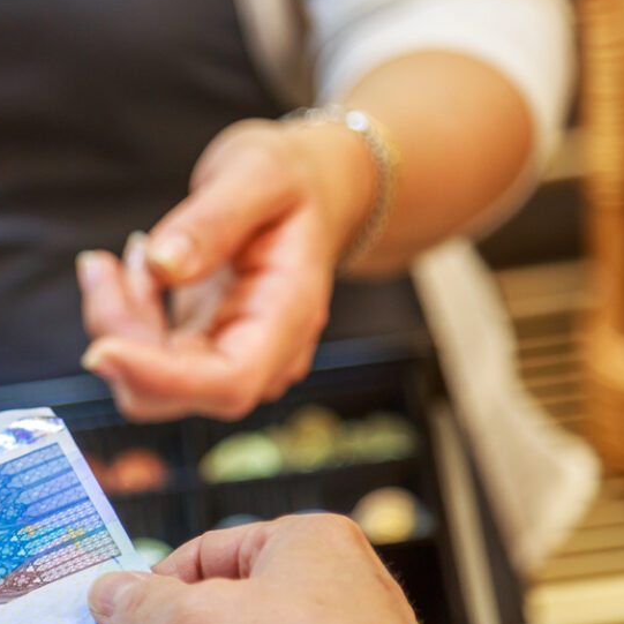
[INFO] the silver chain bracelet at (x=381, y=171) est. width: 5.8 centimeters.
